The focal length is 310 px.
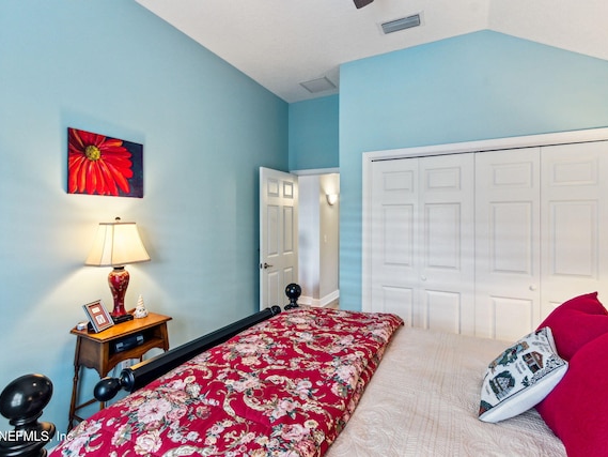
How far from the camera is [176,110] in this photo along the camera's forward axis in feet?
8.29

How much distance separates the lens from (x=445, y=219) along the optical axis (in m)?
2.70

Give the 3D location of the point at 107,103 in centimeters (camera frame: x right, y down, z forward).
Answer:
(-130, -82, 201)

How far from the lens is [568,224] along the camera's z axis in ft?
7.68

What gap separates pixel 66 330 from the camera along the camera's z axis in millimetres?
1797

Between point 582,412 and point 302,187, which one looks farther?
point 302,187

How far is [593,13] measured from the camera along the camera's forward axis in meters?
1.94

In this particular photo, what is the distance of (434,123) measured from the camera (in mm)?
2723

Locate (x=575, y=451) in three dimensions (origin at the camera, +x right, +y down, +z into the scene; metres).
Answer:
(0.65, 0.53, 0.75)

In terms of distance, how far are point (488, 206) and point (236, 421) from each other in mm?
2490

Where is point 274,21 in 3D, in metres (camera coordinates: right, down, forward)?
(-0.24, -1.62, 2.42)

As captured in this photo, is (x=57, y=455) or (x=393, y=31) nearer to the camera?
(x=57, y=455)

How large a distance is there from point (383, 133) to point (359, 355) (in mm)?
2224

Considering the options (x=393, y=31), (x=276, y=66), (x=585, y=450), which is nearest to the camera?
(x=585, y=450)

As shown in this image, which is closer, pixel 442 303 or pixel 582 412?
pixel 582 412

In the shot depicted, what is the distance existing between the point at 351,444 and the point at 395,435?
0.14 m

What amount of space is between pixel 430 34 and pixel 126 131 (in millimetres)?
2535

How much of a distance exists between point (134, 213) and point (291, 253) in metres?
2.15

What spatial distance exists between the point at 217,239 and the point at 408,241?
1793 millimetres

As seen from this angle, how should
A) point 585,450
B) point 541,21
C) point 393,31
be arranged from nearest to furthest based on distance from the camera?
point 585,450, point 541,21, point 393,31

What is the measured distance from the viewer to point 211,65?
9.38 ft

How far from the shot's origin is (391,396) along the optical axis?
3.67ft

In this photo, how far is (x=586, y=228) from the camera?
230 cm
